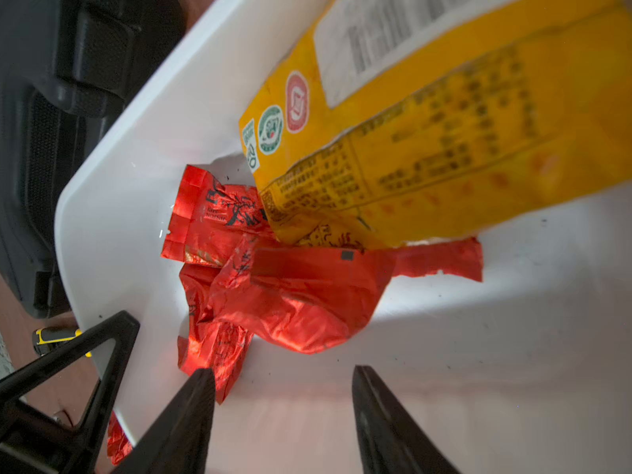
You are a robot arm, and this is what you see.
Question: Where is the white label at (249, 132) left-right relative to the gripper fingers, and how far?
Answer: 1.6 centimetres to the left.

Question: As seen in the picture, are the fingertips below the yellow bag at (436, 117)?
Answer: Yes.

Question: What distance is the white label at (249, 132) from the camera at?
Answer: 10.6 centimetres.

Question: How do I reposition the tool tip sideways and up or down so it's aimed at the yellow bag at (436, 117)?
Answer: 3.2 centimetres to the right, 8.3 centimetres up.

